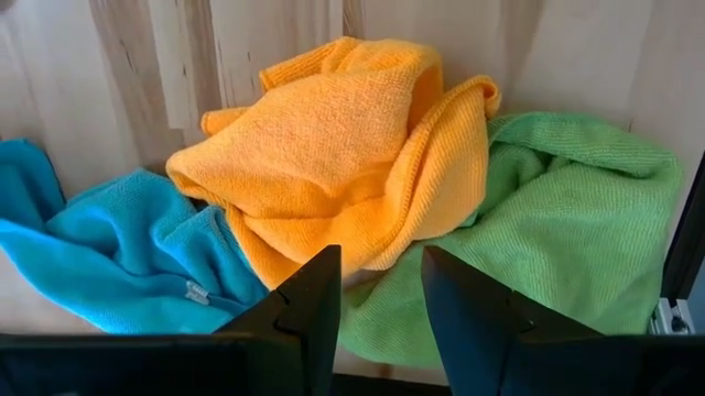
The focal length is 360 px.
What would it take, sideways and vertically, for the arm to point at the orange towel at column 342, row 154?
Left by 0.7 inches and up by 0.4 inches.
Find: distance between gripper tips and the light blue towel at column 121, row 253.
9.9 inches.
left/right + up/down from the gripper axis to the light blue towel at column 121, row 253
Left by 7.5 inches and down by 3.0 inches.
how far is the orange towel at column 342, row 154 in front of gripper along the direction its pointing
4.1 inches.
